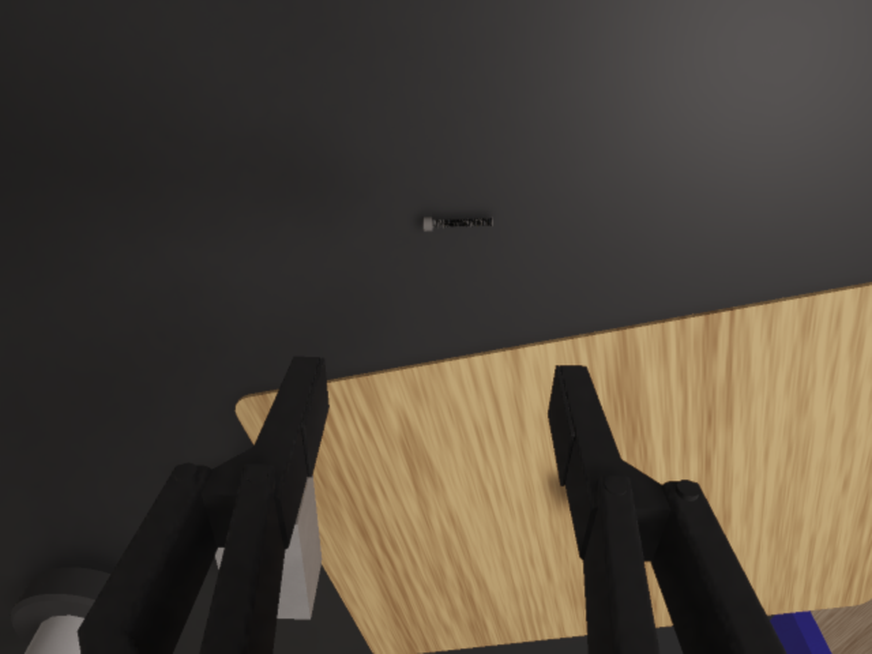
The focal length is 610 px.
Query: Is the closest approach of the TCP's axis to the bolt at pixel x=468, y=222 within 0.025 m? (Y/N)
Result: Y
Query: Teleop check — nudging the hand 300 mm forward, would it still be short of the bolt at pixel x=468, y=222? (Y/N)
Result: N
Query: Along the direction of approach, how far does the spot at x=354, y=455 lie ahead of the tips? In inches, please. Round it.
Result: Approx. 4 in.
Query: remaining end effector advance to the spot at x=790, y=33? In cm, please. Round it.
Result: 12 cm more.
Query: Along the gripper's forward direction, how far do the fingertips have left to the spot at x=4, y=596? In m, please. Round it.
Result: Estimated 0.11 m.
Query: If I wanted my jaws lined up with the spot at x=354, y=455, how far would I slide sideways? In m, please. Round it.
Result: I'd say 0.05 m left.
